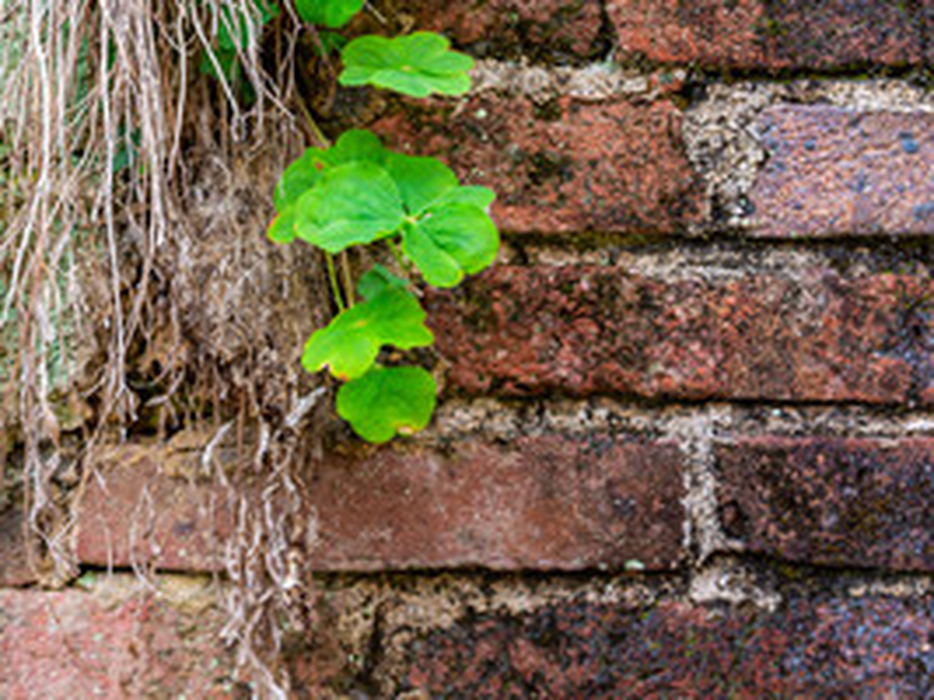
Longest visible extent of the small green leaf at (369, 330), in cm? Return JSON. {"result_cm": 4.3}
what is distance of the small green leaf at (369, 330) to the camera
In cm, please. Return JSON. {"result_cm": 49.2}
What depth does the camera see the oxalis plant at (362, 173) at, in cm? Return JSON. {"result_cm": 48.6}
